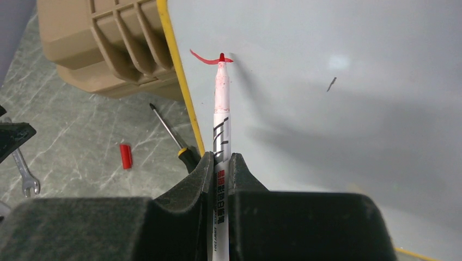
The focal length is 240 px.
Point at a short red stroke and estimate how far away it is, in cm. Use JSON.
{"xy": [209, 62], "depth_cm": 15.2}
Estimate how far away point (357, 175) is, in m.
0.20
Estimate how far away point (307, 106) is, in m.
0.15
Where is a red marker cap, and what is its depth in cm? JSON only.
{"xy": [126, 149], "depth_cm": 38.9}
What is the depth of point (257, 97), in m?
0.16
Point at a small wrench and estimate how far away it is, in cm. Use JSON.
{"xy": [31, 183], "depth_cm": 43.2}
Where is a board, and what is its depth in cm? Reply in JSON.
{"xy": [363, 138], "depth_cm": 16.1}
